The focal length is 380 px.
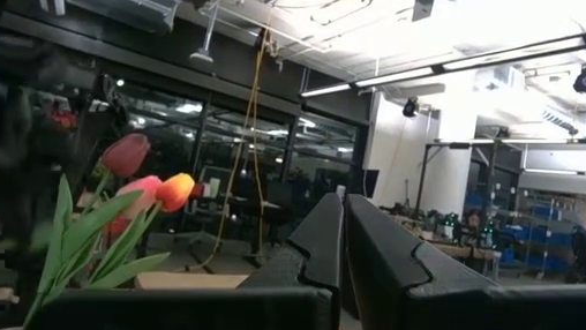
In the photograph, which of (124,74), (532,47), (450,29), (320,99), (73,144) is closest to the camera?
(73,144)

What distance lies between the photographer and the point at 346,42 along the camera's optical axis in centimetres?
418.2

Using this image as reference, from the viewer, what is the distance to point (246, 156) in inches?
193.56

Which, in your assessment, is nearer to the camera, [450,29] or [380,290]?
[380,290]

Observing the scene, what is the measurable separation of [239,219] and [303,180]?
105.7 cm

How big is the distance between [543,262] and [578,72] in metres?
2.376

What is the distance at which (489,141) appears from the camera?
15.707 ft

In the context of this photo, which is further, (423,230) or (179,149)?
(179,149)

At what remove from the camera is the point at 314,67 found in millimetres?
5026

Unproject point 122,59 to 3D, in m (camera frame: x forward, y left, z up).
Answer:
(4.437, 1.979, 1.236)

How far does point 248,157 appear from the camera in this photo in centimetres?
492.5

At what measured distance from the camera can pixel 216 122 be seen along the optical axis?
4.815 m

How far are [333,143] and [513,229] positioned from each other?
2654 mm

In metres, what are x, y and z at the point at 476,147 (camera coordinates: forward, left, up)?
(4.799, -2.441, 0.237)

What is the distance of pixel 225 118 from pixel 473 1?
3213 mm

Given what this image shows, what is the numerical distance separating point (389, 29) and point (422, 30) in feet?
1.110

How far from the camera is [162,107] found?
465.4 centimetres

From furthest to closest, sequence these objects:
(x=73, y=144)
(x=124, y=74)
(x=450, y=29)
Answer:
(x=124, y=74), (x=450, y=29), (x=73, y=144)

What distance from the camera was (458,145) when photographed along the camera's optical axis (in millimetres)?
4742

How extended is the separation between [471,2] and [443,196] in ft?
9.201

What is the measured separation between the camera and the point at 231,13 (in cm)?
414.8

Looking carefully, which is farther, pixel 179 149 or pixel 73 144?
pixel 179 149

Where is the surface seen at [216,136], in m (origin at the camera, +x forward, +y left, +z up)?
(4.813, 0.962, 0.363)
